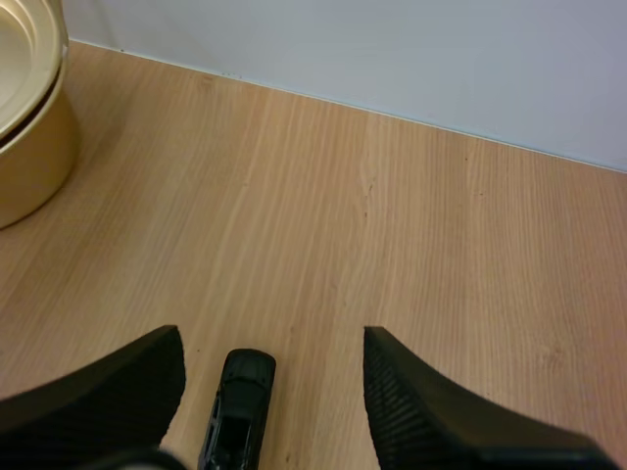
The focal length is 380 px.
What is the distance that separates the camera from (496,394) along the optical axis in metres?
0.22

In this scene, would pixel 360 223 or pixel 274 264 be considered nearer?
pixel 274 264

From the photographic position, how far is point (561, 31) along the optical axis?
22.3 centimetres

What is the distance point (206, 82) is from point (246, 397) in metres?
0.24

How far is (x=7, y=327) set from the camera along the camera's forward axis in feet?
0.67

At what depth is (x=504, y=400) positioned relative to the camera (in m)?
0.22

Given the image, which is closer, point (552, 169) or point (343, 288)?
point (343, 288)

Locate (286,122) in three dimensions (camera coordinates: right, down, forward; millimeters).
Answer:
(-22, -89, 291)

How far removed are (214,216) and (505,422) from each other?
21.4 centimetres

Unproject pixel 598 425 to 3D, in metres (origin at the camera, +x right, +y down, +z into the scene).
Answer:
(0.166, 0.110, 0.221)

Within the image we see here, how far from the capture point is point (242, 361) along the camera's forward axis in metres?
0.20

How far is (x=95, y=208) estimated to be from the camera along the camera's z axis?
24.1cm

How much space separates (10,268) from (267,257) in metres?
0.15

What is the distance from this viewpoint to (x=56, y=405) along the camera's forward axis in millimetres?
68

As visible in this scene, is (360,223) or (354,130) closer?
(360,223)

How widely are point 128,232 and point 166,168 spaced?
0.170 ft

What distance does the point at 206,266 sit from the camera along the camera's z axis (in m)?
0.23

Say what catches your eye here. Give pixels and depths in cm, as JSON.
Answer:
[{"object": "small black car", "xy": [237, 405], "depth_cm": 18.2}]
